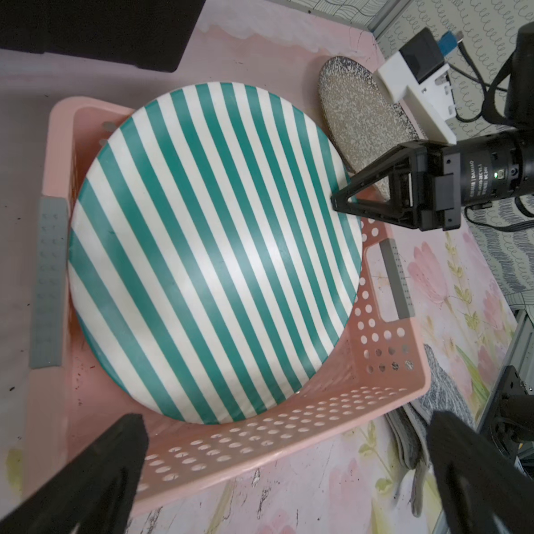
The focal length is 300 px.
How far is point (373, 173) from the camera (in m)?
0.270
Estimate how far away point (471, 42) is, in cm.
64.2
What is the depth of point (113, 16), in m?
0.244
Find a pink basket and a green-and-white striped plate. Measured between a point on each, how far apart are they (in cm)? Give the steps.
Pink basket: pixel (359, 384), depth ≈ 32.2 cm
Green-and-white striped plate: pixel (214, 265), depth ≈ 22.7 cm
Offset across the image ≈ 18.0 cm
Depth offset = 32.2 - 22.7 = 9.5 cm
Straight-line distance = √(offset across the image² + depth offset²) = √(18.0² + 9.5²) = 20.4 cm
